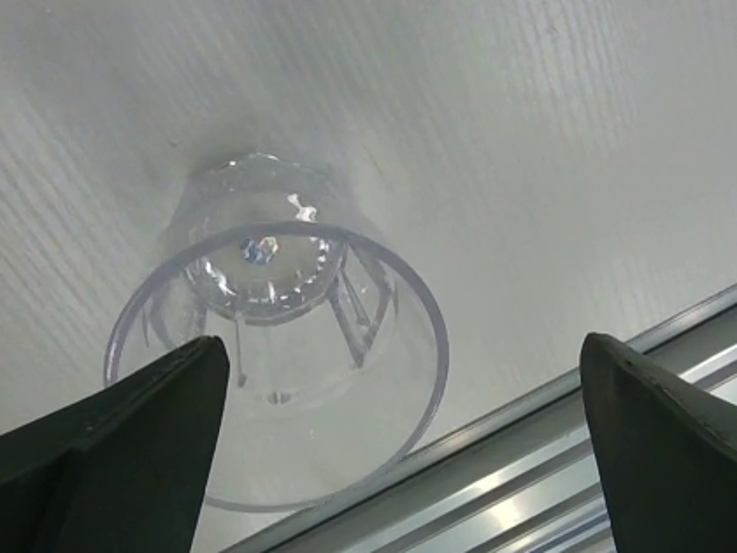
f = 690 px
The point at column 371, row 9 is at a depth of 9 inches.
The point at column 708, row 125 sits 10 inches from the camera.
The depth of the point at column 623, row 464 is 5 inches.
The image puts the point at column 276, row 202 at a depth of 9 inches.
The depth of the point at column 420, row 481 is 13 inches.
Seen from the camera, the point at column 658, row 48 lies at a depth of 9 inches.
